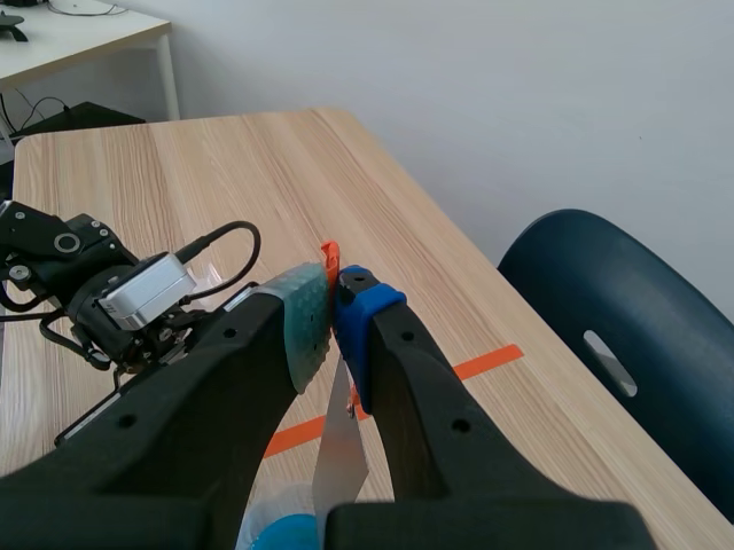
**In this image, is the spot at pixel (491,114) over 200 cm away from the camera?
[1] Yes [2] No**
[2]

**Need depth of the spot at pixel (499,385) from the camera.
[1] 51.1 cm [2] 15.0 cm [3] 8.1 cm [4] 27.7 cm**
[1]

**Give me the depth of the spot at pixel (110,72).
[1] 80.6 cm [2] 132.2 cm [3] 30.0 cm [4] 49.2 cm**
[2]

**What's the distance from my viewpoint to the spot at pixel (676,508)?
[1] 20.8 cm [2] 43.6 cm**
[2]

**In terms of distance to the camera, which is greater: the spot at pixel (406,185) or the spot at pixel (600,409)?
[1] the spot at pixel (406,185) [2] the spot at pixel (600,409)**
[1]

